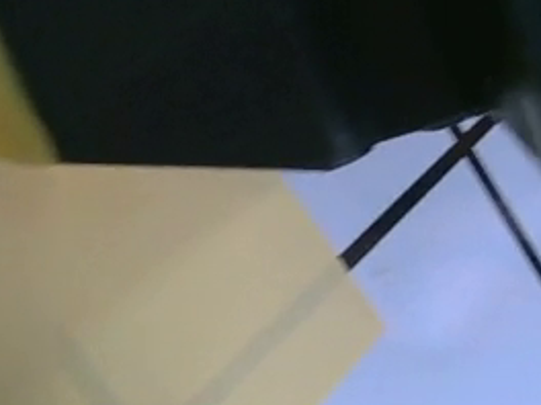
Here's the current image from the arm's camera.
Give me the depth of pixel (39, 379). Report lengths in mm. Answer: It's 124mm away.
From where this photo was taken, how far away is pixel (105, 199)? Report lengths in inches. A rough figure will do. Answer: 5in or so.
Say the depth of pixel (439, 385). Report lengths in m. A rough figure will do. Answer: 0.17m.
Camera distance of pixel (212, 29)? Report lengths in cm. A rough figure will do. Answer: It's about 8cm away.
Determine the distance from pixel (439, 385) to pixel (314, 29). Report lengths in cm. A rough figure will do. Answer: ~10cm
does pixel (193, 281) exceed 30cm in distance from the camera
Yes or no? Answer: No
